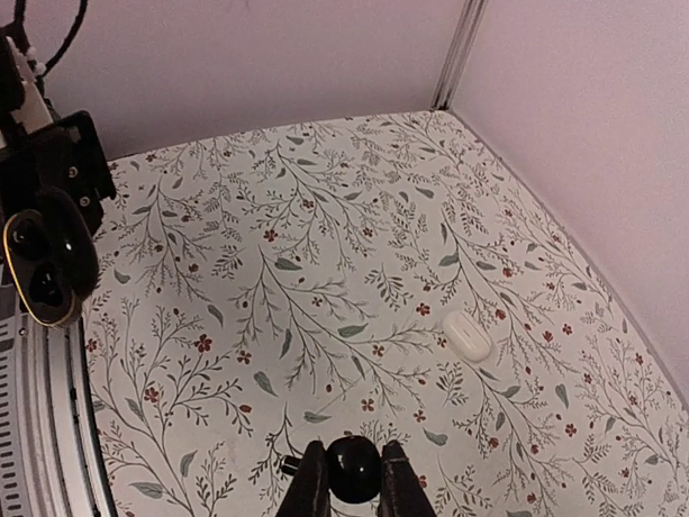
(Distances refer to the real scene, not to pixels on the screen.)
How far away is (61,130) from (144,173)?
0.371 metres

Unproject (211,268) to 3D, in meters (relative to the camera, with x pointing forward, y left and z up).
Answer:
(0.428, 0.154, -0.011)

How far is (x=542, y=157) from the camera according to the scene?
0.607 m

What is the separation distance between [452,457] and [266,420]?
185 mm

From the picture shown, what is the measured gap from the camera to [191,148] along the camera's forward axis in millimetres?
552

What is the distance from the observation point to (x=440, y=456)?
13.18 inches

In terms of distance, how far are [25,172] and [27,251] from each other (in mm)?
62

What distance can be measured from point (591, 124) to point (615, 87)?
76 mm

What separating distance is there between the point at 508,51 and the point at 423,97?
0.230 metres

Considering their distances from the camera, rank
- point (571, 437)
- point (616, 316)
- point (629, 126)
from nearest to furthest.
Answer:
point (571, 437) < point (629, 126) < point (616, 316)

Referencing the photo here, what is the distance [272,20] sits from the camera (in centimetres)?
52.2

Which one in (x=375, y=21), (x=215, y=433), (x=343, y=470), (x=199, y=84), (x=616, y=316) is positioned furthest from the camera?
(x=375, y=21)

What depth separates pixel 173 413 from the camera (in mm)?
321

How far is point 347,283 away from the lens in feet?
1.464

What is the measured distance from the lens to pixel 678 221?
0.399 metres

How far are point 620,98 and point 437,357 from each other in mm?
467

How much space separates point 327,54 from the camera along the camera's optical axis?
0.613 metres

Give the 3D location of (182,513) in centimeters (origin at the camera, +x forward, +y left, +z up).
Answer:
(26.6, 14.3, -22.3)

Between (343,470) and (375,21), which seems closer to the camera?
(343,470)

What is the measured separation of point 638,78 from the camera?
0.394 meters

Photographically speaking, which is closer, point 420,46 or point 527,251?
point 527,251

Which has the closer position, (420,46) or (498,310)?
(498,310)

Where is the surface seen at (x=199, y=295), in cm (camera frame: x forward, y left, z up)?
(40.4, 16.1, -4.0)
